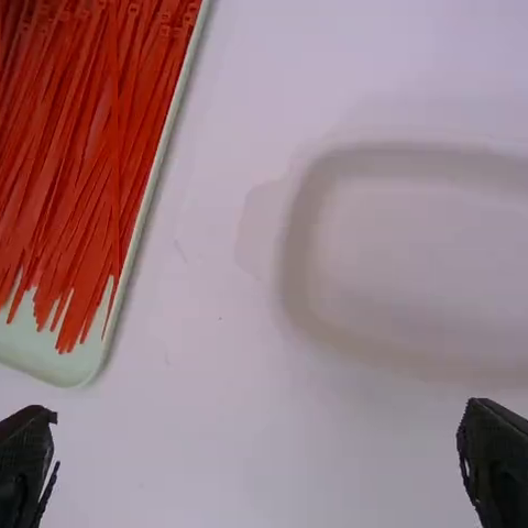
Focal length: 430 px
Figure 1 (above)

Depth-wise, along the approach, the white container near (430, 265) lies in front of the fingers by 0.181 m.
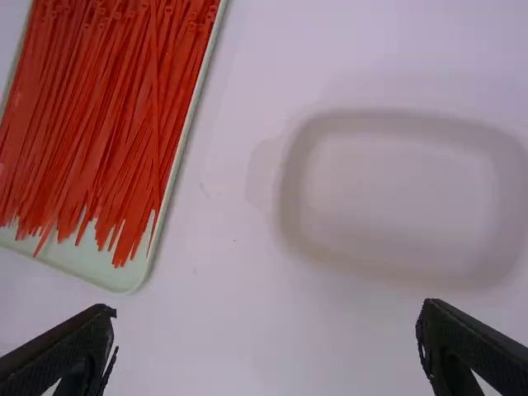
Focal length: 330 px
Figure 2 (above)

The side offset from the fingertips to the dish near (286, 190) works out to 0.017 m right.
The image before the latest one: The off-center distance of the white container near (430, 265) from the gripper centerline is 0.111 m right.
